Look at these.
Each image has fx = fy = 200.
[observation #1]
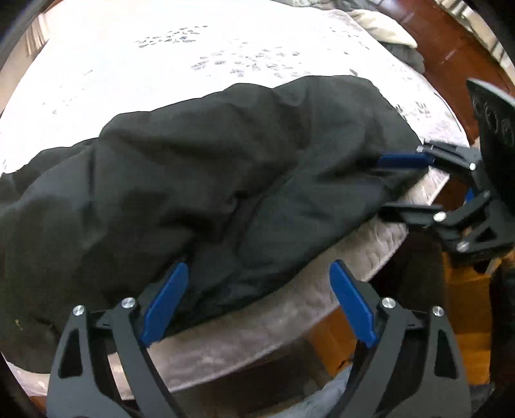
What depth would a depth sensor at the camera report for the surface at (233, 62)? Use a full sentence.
From where the picture was taken, the surface at (233, 62) is about 19.3 centimeters away.

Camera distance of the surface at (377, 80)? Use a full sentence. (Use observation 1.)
The estimated depth of the surface at (377, 80) from the camera is 28.0 centimeters.

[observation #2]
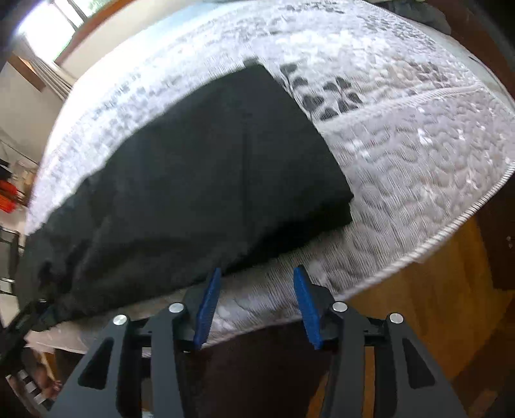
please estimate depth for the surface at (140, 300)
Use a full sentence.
In camera coordinates, the surface at (140, 300) has a depth of 16.6 centimeters.

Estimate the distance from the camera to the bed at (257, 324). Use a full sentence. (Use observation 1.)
The picture puts the bed at (257, 324) at a depth of 12.5 centimeters.

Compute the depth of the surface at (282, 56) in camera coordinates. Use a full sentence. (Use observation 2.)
The depth of the surface at (282, 56) is 20.9 centimeters.

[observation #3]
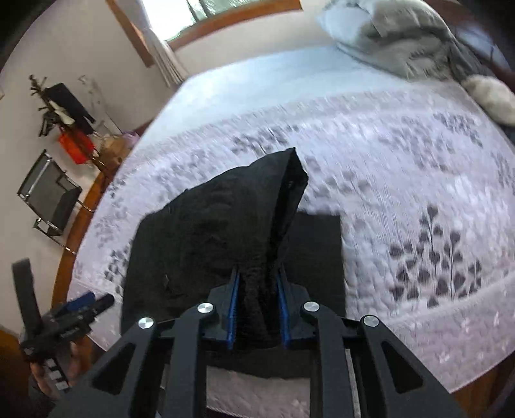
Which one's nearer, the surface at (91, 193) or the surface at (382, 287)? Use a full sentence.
Between the surface at (91, 193) and the surface at (382, 287), the one closer to the camera is the surface at (382, 287).

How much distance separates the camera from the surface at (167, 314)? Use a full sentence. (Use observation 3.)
The surface at (167, 314) appears at a camera distance of 22.5 centimeters.

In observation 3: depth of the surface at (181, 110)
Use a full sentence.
The camera sees the surface at (181, 110) at a depth of 87.4 centimeters.

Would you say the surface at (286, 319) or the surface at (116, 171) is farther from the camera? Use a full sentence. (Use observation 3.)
For the surface at (286, 319) versus the surface at (116, 171), the deeper object is the surface at (116, 171).

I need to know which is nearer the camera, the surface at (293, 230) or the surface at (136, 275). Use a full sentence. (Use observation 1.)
Looking at the surface at (293, 230) and the surface at (136, 275), the camera sits closer to the surface at (136, 275).

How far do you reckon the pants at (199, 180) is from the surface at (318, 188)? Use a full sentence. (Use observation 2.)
The pants at (199, 180) and the surface at (318, 188) are 9.8 centimeters apart.

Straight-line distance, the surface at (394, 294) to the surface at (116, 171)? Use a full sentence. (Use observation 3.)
Measured in 3D, the distance from the surface at (394, 294) to the surface at (116, 171) is 266.7 centimeters.

